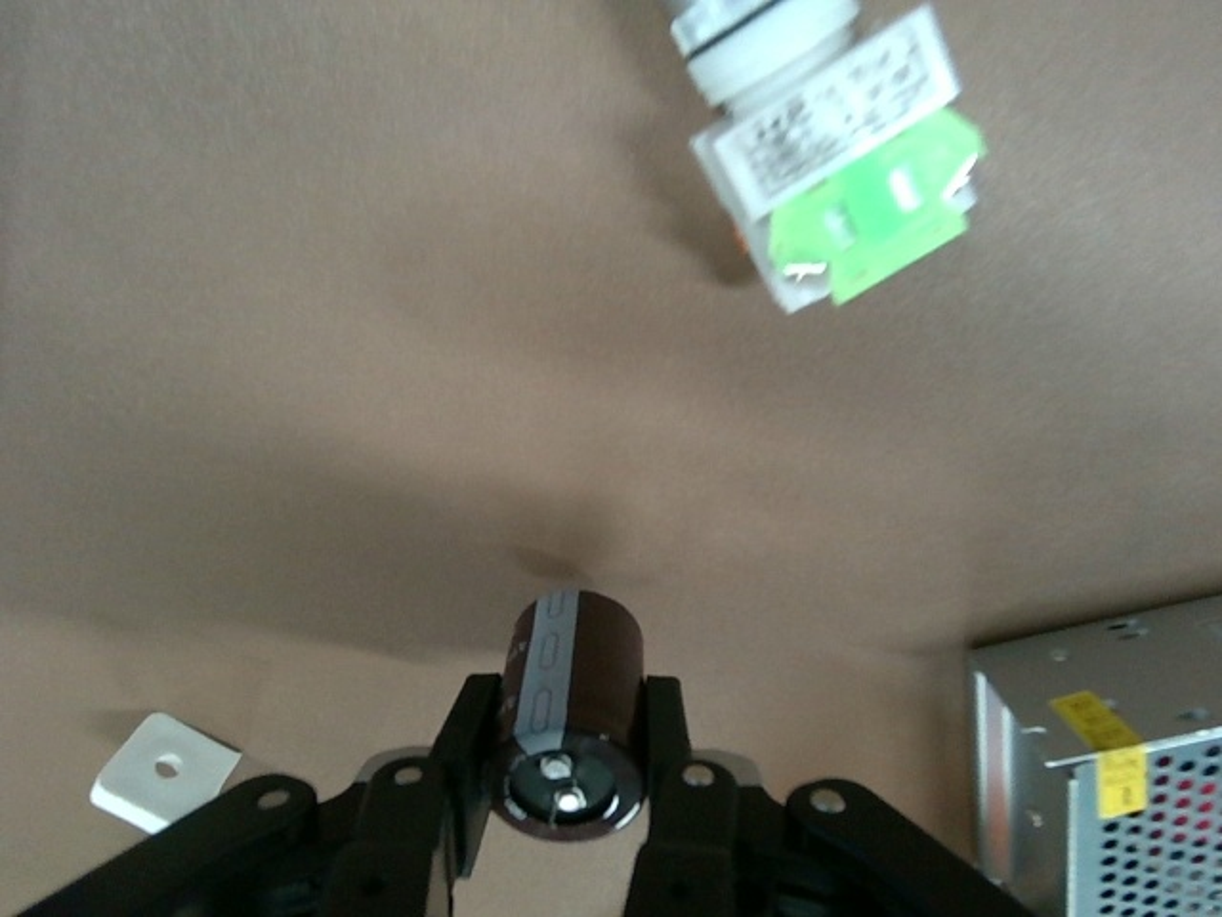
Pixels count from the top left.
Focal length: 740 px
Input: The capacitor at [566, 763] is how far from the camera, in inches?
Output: Approx. 5.1 in
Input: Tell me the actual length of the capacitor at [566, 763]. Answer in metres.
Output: Approx. 0.049 m
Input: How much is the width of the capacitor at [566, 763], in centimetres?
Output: Approx. 2.5 cm
